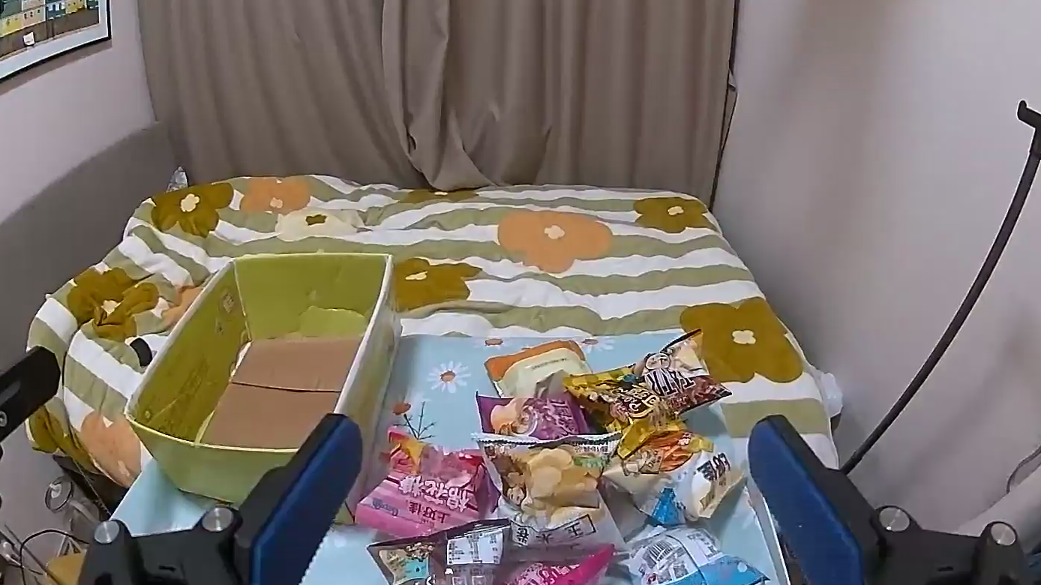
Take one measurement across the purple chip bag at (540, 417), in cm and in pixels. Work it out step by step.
Physical size ~ 10.5 cm
Opposite edges: (480, 417), (585, 418)
Size in pixels = sqrt((585 - 480)**2 + (418 - 417)**2) = 105 px
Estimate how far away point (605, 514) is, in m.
0.329
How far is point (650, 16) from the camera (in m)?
1.317
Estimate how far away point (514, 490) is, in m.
0.345
